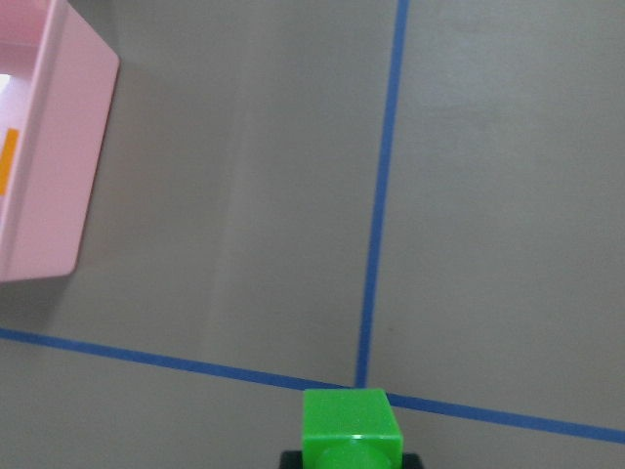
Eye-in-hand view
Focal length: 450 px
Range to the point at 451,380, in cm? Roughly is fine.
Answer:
37 cm.
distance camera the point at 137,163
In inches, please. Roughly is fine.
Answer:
17 in.
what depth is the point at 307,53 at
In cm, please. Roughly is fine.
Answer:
42 cm.
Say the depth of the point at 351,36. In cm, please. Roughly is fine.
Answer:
42 cm.
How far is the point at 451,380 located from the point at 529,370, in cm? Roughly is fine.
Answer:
6 cm.
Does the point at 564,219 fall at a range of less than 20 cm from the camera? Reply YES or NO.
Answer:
NO.
